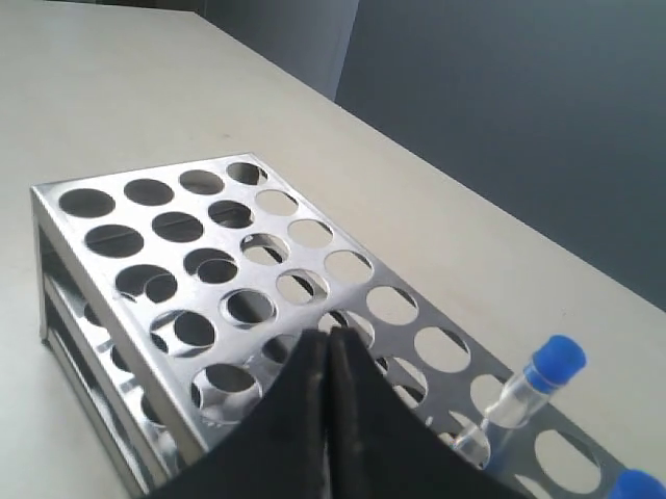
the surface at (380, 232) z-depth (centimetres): 41.8
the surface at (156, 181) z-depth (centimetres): 23.5
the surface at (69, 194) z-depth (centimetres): 21.2
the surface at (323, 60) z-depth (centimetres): 111.4
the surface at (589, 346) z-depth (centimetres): 36.3
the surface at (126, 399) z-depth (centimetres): 18.5
